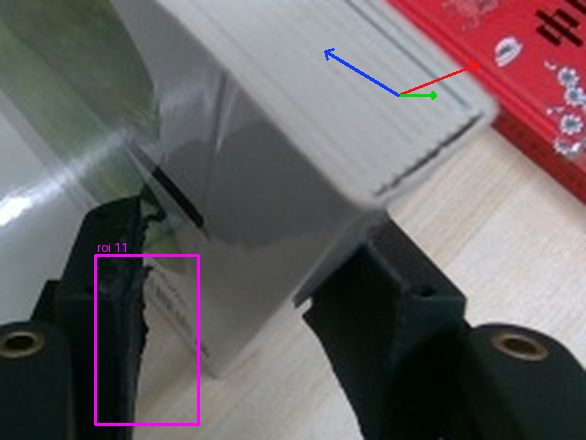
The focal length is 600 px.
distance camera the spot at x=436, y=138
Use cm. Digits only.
7.7
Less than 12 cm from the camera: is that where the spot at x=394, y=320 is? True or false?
True
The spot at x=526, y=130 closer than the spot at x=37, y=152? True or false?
False
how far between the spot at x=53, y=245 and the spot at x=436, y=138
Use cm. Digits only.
12.6
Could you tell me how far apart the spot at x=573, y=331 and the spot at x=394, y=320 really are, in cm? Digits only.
13.3
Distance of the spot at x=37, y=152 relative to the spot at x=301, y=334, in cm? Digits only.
9.7
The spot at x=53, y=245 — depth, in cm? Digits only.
16.6
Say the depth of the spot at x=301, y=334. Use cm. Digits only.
17.4
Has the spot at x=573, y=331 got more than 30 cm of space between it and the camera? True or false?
False
